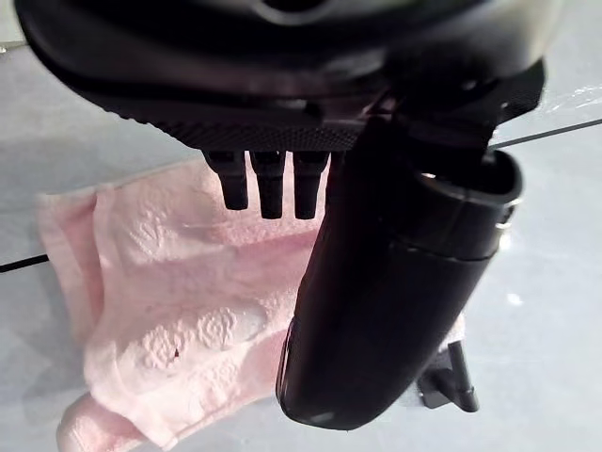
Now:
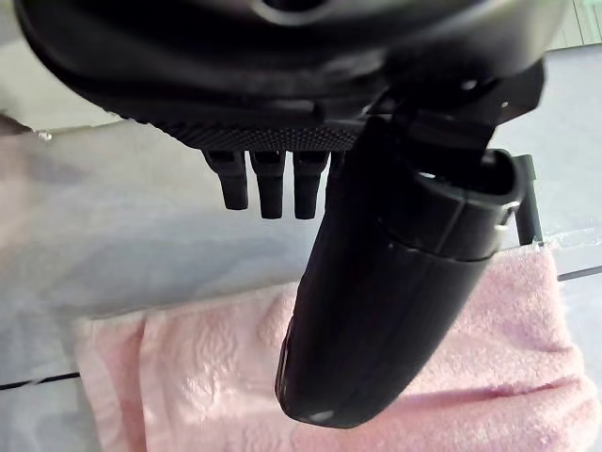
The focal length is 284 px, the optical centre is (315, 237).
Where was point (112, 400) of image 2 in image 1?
[74, 274]
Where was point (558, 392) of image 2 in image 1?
hidden
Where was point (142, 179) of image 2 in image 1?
hidden
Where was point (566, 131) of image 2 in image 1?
hidden
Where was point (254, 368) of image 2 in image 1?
[188, 211]
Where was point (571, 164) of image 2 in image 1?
hidden
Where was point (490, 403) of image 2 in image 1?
hidden
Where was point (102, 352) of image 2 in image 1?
[62, 232]
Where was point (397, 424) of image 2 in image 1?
[305, 249]
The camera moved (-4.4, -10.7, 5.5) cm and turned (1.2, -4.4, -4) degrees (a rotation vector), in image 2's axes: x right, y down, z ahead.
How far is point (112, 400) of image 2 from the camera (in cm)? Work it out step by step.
Match in image 1: (74, 274)
Lens distortion: small
With the camera's turn undone = (74, 274) rotated by (-1.2, 4.4, 4) degrees = (107, 262)
Parallax in y = 262 - 400 = -138 px
Pixels from centre = 262 - 237 = 25 px
Depth = (focal length * move down - pixels from centre * move ahead) / parallax = (284 * (-10.7) - 25 * 5.5) / (-138) = (-3038.8 - 137.5) / (-138) = -3176.3 / (-138) = 23.0 cm
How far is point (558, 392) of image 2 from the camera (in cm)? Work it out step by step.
Match in image 1: hidden, so can't triangulate
Estimated depth: about 19.1 cm
